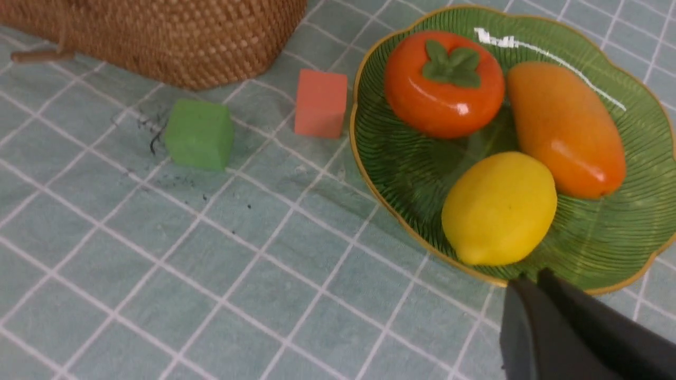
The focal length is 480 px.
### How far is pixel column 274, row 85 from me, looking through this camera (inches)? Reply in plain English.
From where the picture was taken, pixel column 274, row 85 is about 15.3 inches away.

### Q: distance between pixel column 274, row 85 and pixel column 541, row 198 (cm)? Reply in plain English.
Straight-line distance, pixel column 274, row 85 to pixel column 541, row 198: 22.1 centimeters.

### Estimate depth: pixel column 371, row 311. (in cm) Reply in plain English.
Relative to the camera, pixel column 371, row 311 sits at a depth of 30.6 centimeters.

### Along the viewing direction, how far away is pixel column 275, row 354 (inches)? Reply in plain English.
Relative to the camera, pixel column 275, row 354 sits at a depth of 11.2 inches.

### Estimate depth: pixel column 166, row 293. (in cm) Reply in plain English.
The distance between the lens and pixel column 166, row 293 is 29.5 centimeters.

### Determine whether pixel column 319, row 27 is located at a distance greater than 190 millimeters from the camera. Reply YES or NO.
YES.

